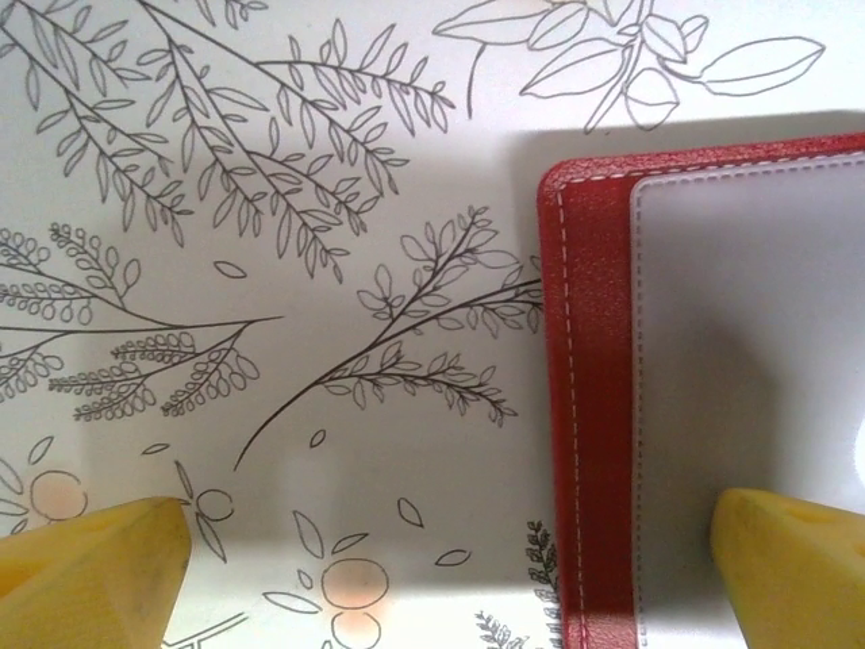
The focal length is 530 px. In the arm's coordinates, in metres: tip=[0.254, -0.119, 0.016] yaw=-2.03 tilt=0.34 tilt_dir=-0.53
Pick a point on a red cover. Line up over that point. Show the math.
Red cover: at (584, 196)
Where the gripper would land: (446, 506)
Error right in the image ≈ 0.024 m
Error up in the image ≈ 0.056 m
Image right, in the arm's axes = (cos(yaw), sin(yaw)) = (cos(-2.03), sin(-2.03)) = (-0.443, -0.896)
Image up, in the arm's axes = (-sin(yaw), cos(yaw)) = (0.896, -0.443)
Move = error right × image right + error up × image up = 0.024 × (-0.443, -0.896) + 0.056 × (0.896, -0.443) = (0.040, -0.046) m
Goal = tip + move = (0.254, -0.119) + (0.040, -0.046) = (0.294, -0.165) m
Distance to move = √(0.040² + (-0.046)²) = 0.061 m
Already lined up (within 0.02 m)? 0.061 ≥ 0.02, so no
